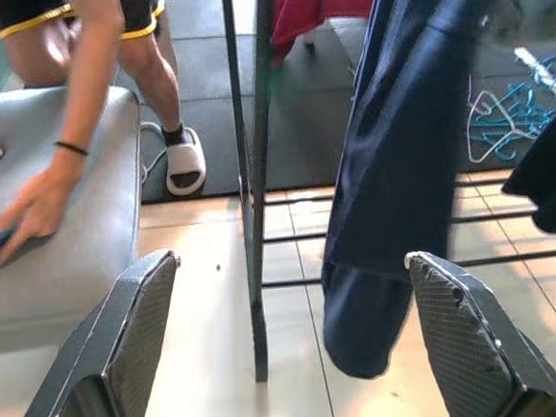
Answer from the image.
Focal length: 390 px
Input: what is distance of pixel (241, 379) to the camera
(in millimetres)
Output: ~760 mm.
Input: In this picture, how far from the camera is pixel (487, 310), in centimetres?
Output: ~7.9 cm.
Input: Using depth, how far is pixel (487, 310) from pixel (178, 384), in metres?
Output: ~0.788 m.
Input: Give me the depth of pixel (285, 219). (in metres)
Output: ~1.028 m.
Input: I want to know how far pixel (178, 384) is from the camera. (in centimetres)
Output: ~75.5 cm.
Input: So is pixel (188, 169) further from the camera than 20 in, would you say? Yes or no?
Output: Yes.
